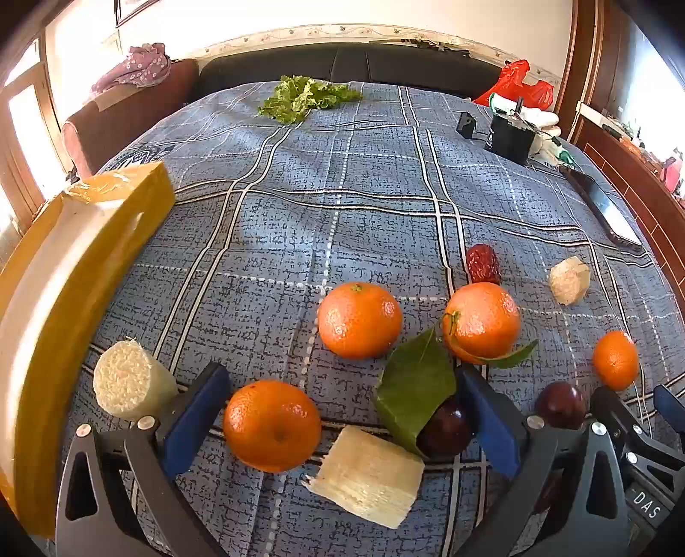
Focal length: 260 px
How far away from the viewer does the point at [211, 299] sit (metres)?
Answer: 0.133
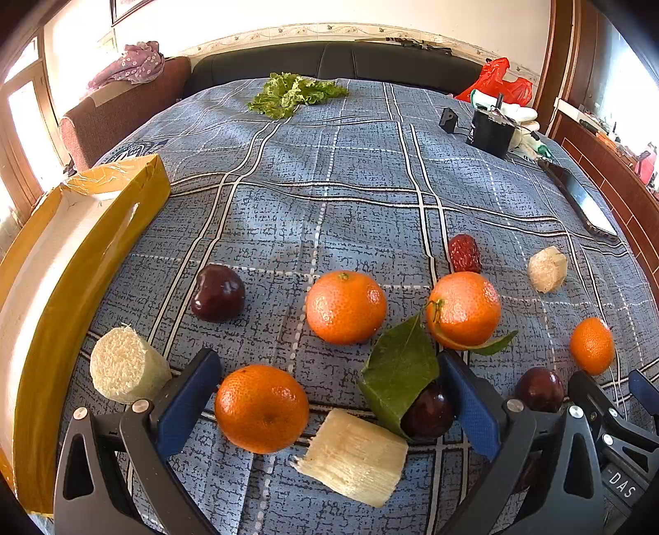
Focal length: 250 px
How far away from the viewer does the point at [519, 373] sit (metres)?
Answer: 0.101
